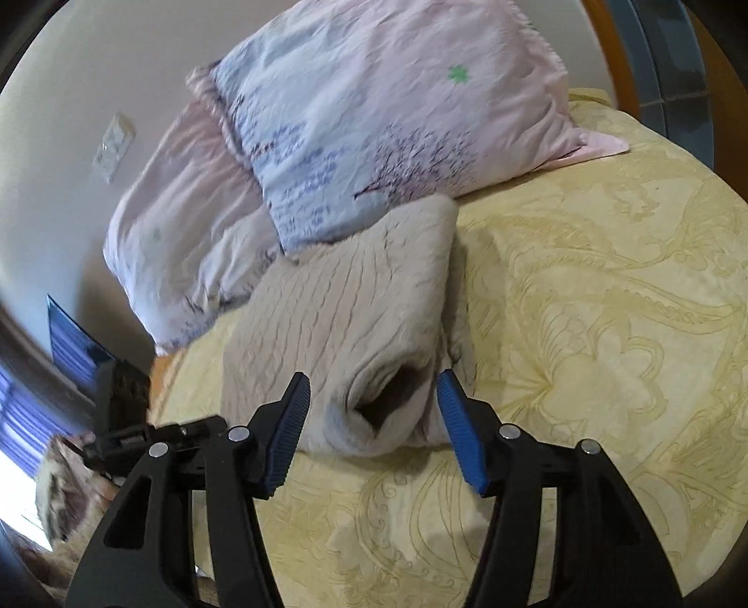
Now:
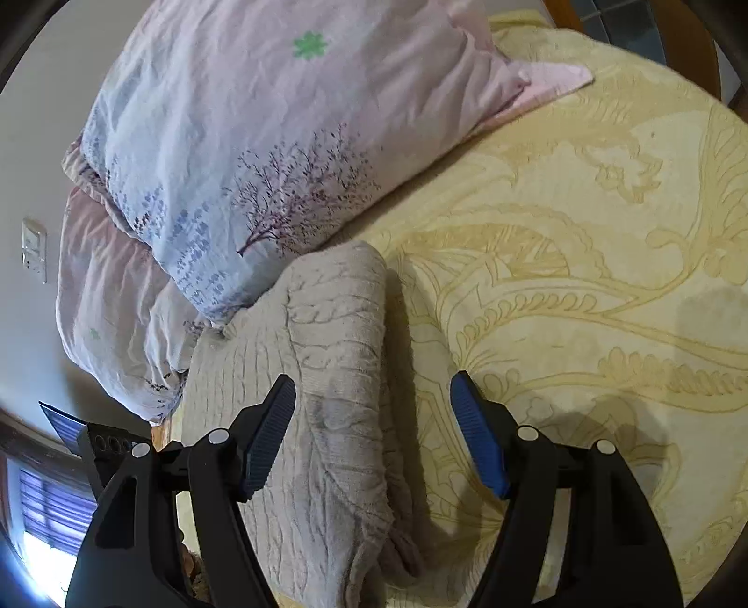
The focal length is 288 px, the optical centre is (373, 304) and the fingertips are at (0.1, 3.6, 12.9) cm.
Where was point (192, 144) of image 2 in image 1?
[352, 104]
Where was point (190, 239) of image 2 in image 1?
[313, 173]
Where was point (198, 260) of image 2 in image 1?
[312, 192]
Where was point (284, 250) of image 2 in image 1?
[390, 204]
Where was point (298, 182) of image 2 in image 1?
[424, 158]
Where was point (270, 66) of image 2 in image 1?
[430, 77]
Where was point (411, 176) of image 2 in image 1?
[497, 182]
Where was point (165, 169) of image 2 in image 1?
[316, 113]
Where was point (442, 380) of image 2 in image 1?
[506, 293]
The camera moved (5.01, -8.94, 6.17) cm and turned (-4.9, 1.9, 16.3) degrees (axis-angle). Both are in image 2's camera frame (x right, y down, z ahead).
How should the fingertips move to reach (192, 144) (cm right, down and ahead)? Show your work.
Match in image 1: (352, 104)
Lens distortion: too large to triangulate
Estimated depth ≈ 16.7 cm
Right of the camera ≈ -14.1 cm
Down from the camera ≈ -12.5 cm
Offset = (right, down, depth) − fingertips = (-14.1, -12.5, 16.7) − (0.1, 3.6, 12.9) = (-14.2, -16.1, 3.8) cm
Between the fingers? no
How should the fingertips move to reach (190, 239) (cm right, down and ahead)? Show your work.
Match in image 1: (313, 173)
Lens distortion: significant, but it mostly cancels in the depth
Corrected for the turn = (313, 173) rotated by (4.9, -1.9, -16.3) degrees = (261, 166)
Disparity in y = 166 − 239 = -73 px
Pixels from centre = 166 − 304 = -138 px
Depth = (focal length × move down − pixels from centre × move ahead) / disparity = (288 × (-8.94) − (-138) × 6.17) / (-73) = (-2574.72 − (-851.46)) / (-73) = -1723.26 / (-73) = 23.6 cm
Right of the camera ≈ -17.9 cm
Down from the camera ≈ -6.3 cm
Offset = (right, down, depth) − fingertips = (-17.9, -6.3, 23.6) − (0.1, 3.6, 12.9) = (-18.0, -9.9, 10.7) cm
Between the fingers? no
